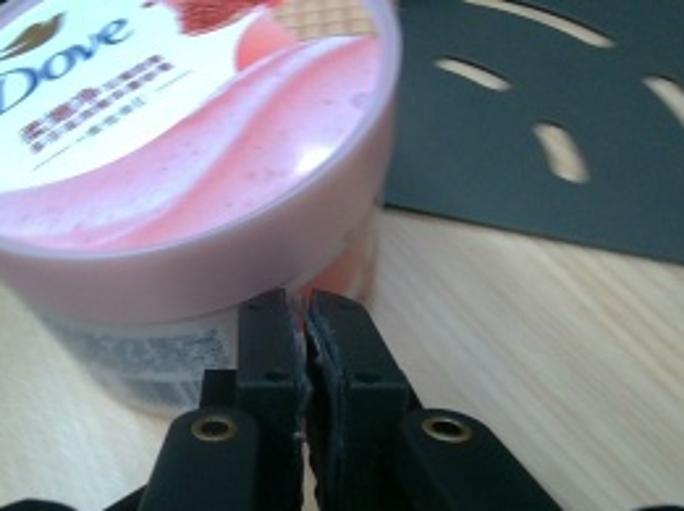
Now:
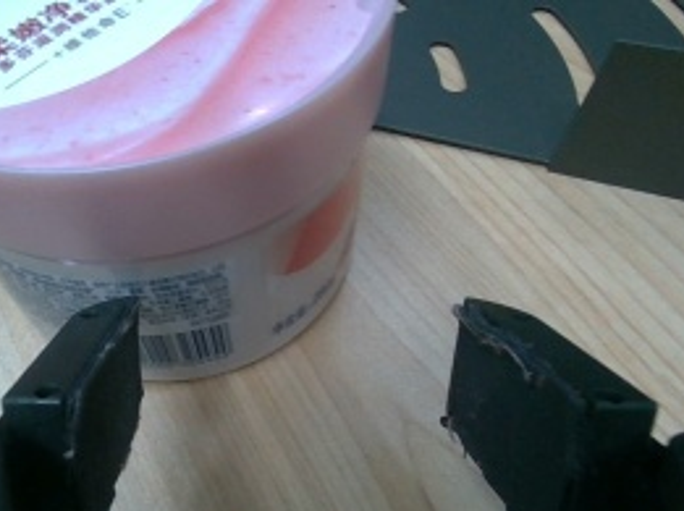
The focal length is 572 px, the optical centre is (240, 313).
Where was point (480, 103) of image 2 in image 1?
[605, 195]
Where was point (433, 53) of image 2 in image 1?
[540, 134]
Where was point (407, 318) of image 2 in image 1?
[550, 454]
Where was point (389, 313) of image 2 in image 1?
[529, 448]
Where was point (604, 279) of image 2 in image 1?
out of view
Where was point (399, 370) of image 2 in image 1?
out of view
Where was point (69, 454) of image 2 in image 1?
on the gripper
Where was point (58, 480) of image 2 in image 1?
on the gripper
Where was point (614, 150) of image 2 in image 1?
out of view
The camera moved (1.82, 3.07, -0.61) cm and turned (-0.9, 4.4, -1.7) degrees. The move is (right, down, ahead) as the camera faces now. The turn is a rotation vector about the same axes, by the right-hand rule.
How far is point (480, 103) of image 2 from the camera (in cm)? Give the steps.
Match in image 1: (605, 195)
Lens distortion: small
With the camera's turn undone = (605, 195) rotated by (0.9, -4.4, 1.7) degrees = (550, 201)
Parallax in y = 201 - 103 = 98 px
Pixels from centre = 201 - 313 = -112 px
Depth = (focal length * move down - pixels from centre * move ahead) / parallax = (572 * 3.07 - (-112) * (-0.61)) / 98 = (1756.04 - 68.32) / 98 = 1687.72 / 98 = 17.2 cm
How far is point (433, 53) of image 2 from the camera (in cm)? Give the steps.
Match in image 1: (540, 134)
Lens distortion: small
With the camera's turn undone = (540, 134) rotated by (0.9, -4.4, 1.7) degrees = (492, 139)
Parallax in y = 139 - 53 = 86 px
Pixels from centre = 139 - 313 = -174 px
Depth = (focal length * move down - pixels from centre * move ahead) / parallax = (572 * 3.07 - (-174) * (-0.61)) / 86 = (1756.04 - 106.14) / 86 = 1649.9 / 86 = 19.2 cm
